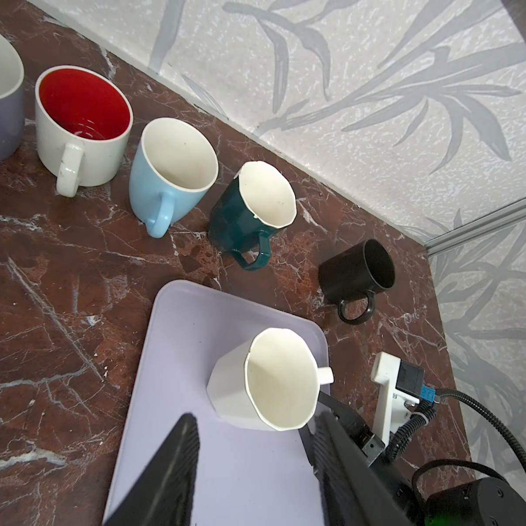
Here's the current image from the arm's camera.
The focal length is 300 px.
> fingertips to the light blue mug at (175,163), full move in tool frame pls
[centimeters] No need to be exact.
left by 9 centimetres, up by 3 centimetres and forward by 30 centimetres
> How far is it, along the gripper's heading, from the fingertips to the white mug at (277,393) in centimeters? No need to be exact.
16 centimetres
> how far in front of the tool tip is the black mug at (359,272), along the approach
[centimeters] No need to be exact.
34 centimetres
> Test item: indicate whether the white mug at (277,393) is located left or right of the gripper.
right
> Estimate the distance from the fingertips to the teal mug at (265,205). [centimeters] No need to be exact.
30 centimetres
> to reach the black mug at (359,272) do the jaws go right?
yes
